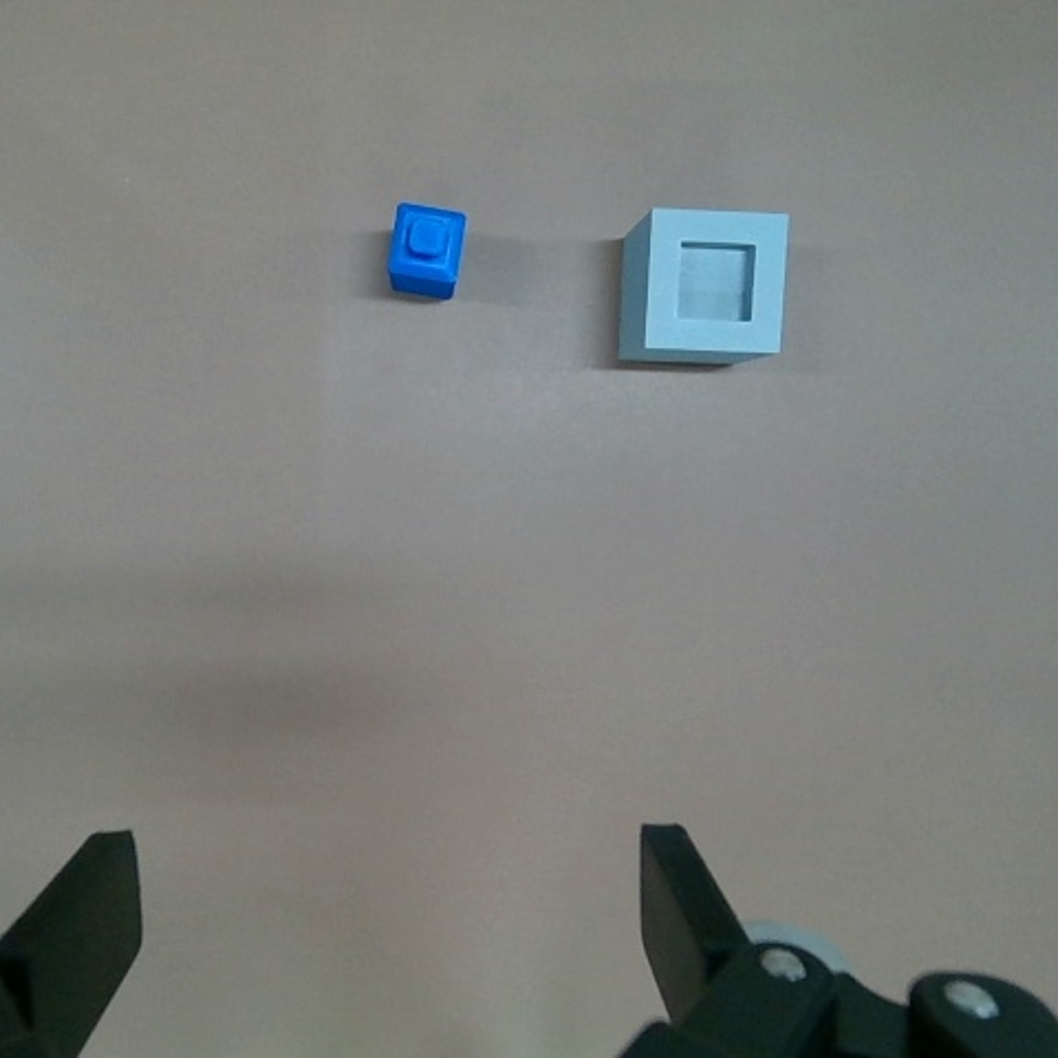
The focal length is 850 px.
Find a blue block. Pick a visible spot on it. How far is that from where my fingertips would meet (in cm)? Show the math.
Where the fingertips would meet: pixel (397, 822), depth ≈ 15.5 cm
Blue block: pixel (702, 274), depth ≈ 56.5 cm
Ahead = object depth − fingertip depth = 56.5 − 15.5 = 41.0 cm
Right of the fingertips ≈ 17.7 cm
Down from the fingertips ≈ -22.4 cm
Distance = √(ahead² + right² + down²) = √(41.0² + 17.7² + (-22.4)²) = 50.0 cm
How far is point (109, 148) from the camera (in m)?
0.607
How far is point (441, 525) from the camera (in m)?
0.638
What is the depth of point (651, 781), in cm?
66.2
